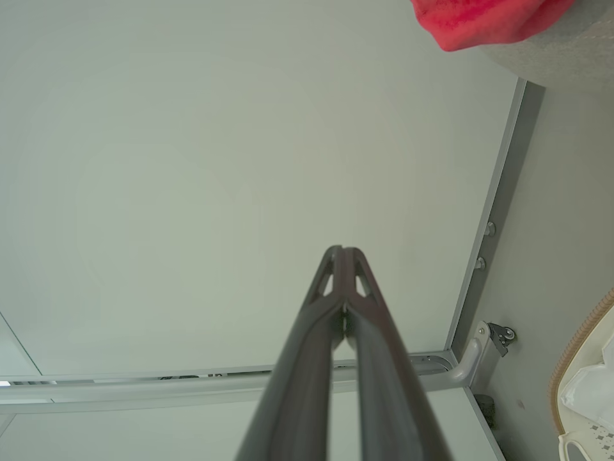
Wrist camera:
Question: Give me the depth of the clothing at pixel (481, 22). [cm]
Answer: approx. 17.1 centimetres

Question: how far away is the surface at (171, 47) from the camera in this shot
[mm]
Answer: approx. 540 millimetres

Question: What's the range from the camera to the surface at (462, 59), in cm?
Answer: approx. 54.5 centimetres

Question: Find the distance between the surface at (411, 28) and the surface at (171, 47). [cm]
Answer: approx. 41.5 centimetres

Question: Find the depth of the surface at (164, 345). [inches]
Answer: approx. 33.9 inches

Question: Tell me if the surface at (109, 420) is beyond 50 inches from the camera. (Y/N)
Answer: N

